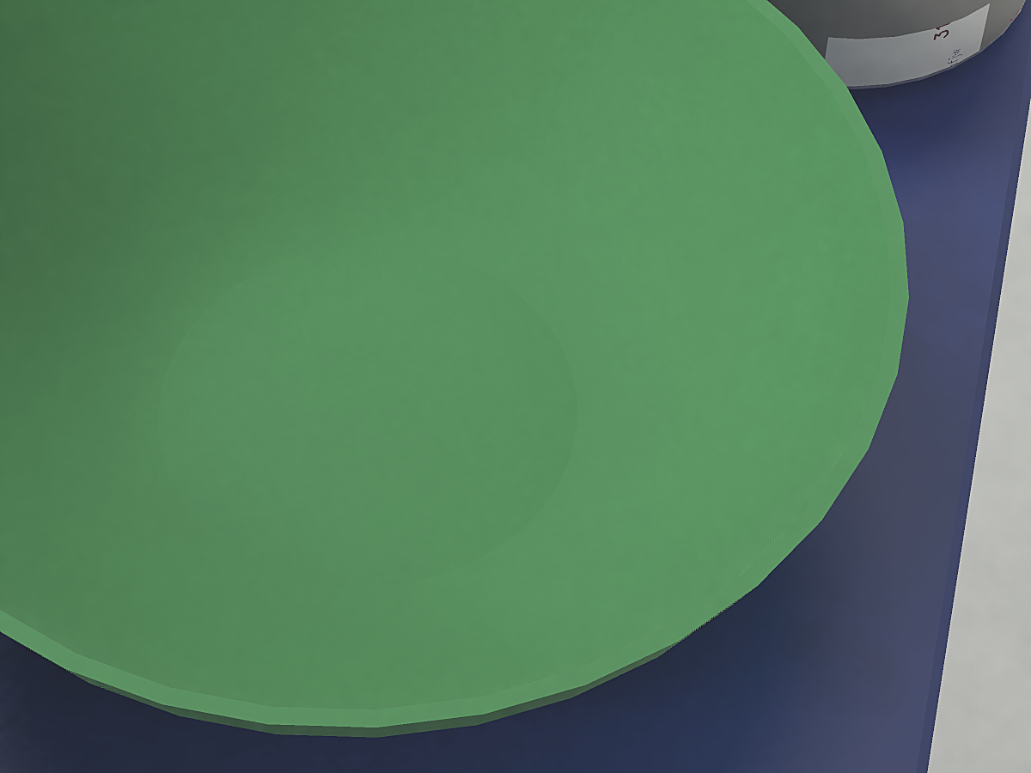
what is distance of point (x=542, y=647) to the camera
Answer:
17.6 inches
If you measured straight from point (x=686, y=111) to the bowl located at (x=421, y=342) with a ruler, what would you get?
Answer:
2.6 inches
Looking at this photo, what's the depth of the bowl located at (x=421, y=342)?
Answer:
19.7 inches
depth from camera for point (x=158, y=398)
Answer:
19.3 inches
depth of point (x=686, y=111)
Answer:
19.7 inches
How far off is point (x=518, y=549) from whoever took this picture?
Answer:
18.6 inches
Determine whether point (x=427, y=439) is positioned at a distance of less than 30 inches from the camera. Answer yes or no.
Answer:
Yes
